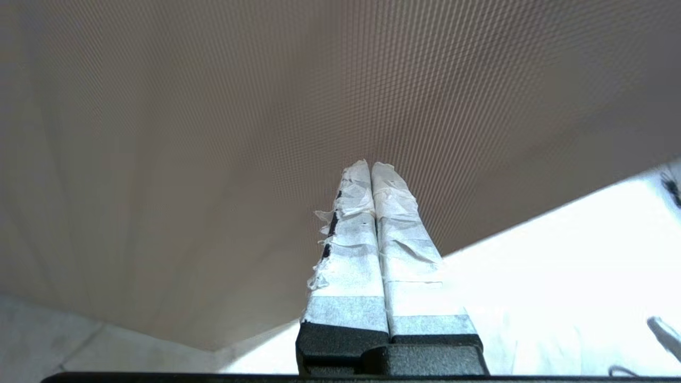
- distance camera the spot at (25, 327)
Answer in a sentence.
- I'd say 608 millimeters.
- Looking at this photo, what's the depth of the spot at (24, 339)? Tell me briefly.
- Around 600 millimeters.
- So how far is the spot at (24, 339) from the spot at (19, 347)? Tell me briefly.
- 12 millimeters or so.
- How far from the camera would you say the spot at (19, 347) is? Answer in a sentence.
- I'd say 592 millimeters.
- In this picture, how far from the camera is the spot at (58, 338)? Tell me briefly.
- Roughly 623 millimeters.
